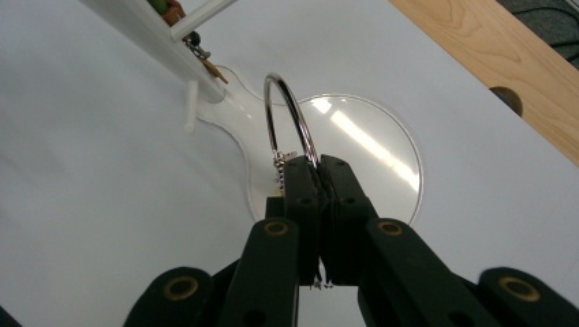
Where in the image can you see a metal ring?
[295,113]

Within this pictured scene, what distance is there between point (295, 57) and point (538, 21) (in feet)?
3.191

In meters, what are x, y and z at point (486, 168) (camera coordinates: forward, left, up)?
(0.294, -0.197, -0.005)

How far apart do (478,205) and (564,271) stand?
0.106 meters

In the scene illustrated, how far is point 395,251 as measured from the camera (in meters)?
0.063

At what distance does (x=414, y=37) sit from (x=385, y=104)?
7.4cm

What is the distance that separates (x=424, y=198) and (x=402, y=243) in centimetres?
25.5

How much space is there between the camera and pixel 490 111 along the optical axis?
0.964 ft

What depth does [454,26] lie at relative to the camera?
12.27 inches

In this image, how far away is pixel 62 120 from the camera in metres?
0.307

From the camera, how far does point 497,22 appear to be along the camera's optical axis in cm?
30.9

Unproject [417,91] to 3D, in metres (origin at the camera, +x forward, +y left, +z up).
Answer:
(0.296, -0.128, 0.071)

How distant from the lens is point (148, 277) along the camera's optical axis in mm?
303

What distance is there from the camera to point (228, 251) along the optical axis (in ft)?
0.987

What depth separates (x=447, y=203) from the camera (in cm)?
29.5
